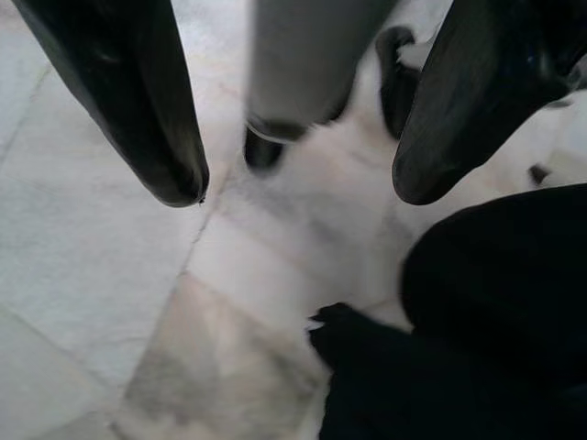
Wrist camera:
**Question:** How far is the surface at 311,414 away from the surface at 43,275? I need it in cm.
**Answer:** That's roughly 48.3 cm.

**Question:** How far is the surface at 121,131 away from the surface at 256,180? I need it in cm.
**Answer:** That's roughly 53.2 cm.

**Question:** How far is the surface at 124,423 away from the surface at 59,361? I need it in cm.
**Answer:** That's roughly 14.1 cm.

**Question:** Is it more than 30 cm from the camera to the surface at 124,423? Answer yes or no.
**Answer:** yes

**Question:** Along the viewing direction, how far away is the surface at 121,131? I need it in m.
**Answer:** About 0.065 m from the camera.

